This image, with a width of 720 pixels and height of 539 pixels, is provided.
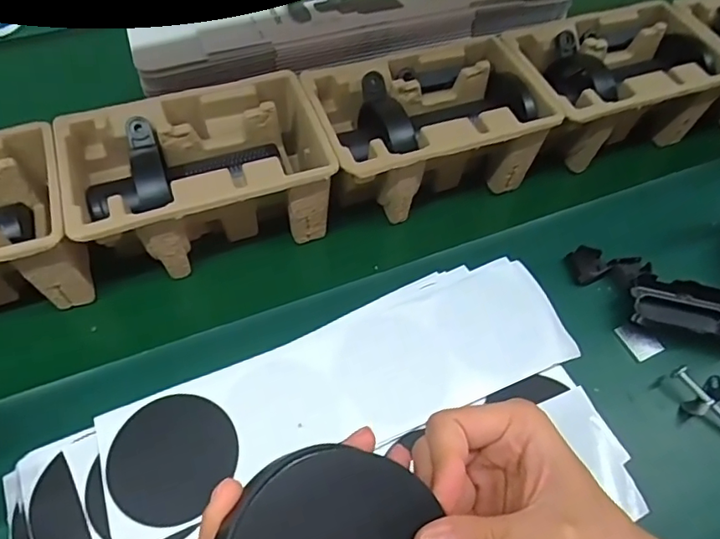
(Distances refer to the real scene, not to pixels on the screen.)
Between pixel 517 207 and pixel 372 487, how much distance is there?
486 millimetres

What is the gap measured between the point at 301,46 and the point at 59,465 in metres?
0.446

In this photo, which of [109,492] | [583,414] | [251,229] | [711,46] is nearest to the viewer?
[109,492]

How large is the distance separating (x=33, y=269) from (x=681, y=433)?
56.4cm

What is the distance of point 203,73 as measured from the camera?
55.7cm

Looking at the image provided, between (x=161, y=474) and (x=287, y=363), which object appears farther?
(x=287, y=363)

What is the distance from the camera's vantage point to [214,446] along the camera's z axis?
41.6 centimetres

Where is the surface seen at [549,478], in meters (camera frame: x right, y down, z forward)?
(0.080, 0.088, 0.227)

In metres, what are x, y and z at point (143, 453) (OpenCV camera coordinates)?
(-0.164, 0.140, 0.410)

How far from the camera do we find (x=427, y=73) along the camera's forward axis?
1.876 ft

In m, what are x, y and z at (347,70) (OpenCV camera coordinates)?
(-0.013, -0.199, 0.541)

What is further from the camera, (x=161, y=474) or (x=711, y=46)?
(x=711, y=46)

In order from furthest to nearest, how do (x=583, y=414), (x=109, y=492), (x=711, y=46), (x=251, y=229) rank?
(x=711, y=46)
(x=251, y=229)
(x=583, y=414)
(x=109, y=492)

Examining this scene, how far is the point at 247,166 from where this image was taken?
18.24 inches

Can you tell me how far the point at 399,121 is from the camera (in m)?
0.517

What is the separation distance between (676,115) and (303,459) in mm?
614

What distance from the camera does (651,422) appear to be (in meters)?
0.473

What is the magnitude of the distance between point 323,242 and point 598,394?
312 millimetres

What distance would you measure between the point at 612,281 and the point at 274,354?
13.18 inches

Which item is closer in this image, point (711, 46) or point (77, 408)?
point (77, 408)

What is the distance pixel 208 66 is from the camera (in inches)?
21.88

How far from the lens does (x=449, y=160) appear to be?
57.1cm

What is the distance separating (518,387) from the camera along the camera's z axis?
1.512 ft
